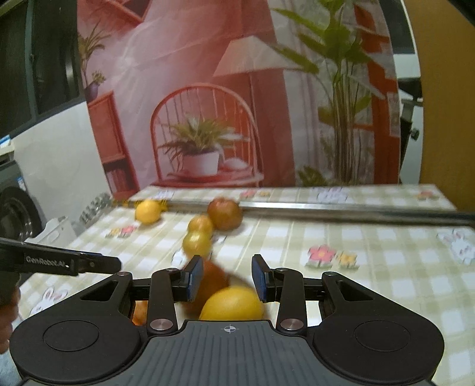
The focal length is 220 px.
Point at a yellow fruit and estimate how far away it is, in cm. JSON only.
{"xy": [147, 210], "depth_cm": 48.2}
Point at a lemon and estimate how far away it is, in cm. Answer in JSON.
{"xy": [196, 243], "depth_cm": 34.0}
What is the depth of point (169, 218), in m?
0.507
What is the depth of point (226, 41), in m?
0.576
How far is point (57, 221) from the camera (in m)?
1.104
